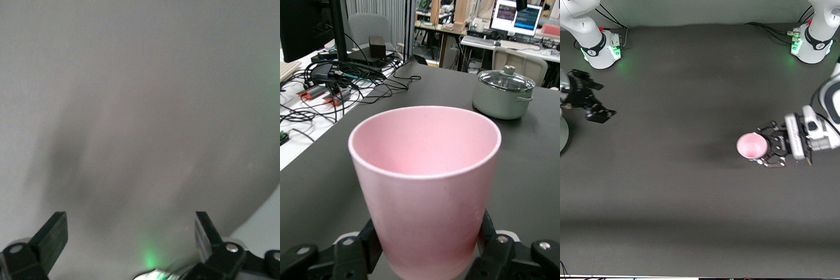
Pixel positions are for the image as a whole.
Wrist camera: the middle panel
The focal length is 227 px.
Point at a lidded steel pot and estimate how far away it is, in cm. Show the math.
Pixel: (504, 94)
Opposite edges: (475, 84), (532, 99)
Apparent size = √((532 - 475)² + (99 - 84)²) = 59 px
Real size ≈ 23.1 cm
Distance = focal length × real size / apparent size = 227 × 23.1 / 59 = 88.9 cm
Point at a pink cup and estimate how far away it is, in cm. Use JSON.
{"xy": [426, 187], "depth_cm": 8.4}
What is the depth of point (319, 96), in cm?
89.1
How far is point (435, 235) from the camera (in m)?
0.101
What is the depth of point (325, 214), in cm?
47.3
